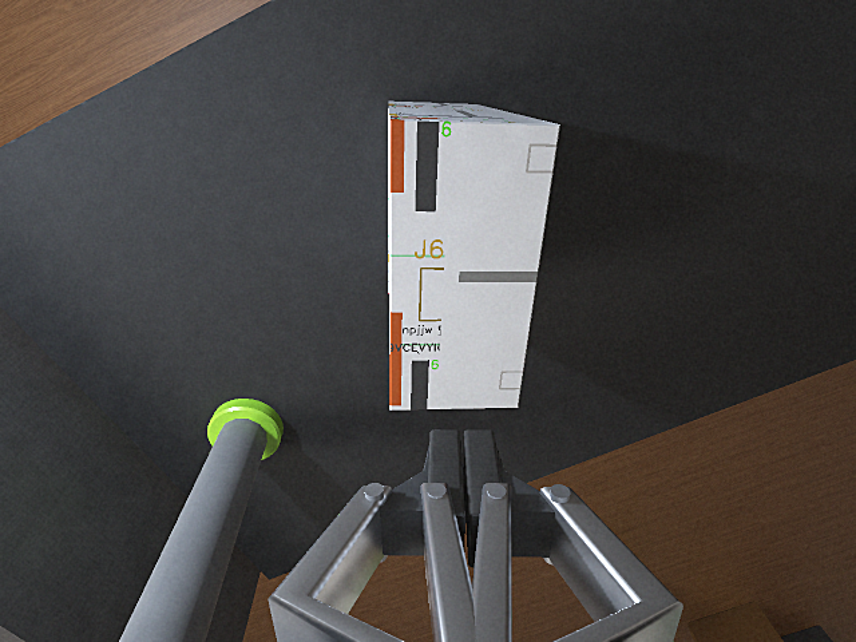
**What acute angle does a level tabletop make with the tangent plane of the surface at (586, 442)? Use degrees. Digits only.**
0

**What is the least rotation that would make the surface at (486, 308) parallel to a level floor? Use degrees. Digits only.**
0

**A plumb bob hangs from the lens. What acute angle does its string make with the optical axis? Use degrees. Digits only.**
27

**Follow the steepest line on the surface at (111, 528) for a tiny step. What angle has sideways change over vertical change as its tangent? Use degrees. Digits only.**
0

